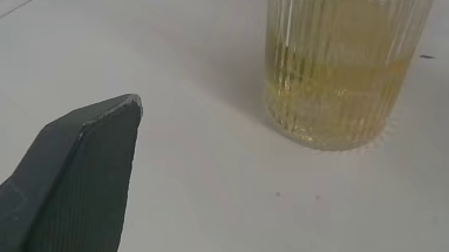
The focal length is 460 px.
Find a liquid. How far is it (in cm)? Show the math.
Location: (334, 75)
Edges: (266, 73), (406, 73)
Size in the image = 406 - 266 = 140 px
True size ≈ 6.4 cm
Depth = focal length × true size / size in the image = 460 × 6.4 / 140 = 21.0 cm
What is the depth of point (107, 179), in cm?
7.9
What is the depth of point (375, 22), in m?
0.174
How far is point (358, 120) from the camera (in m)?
0.214
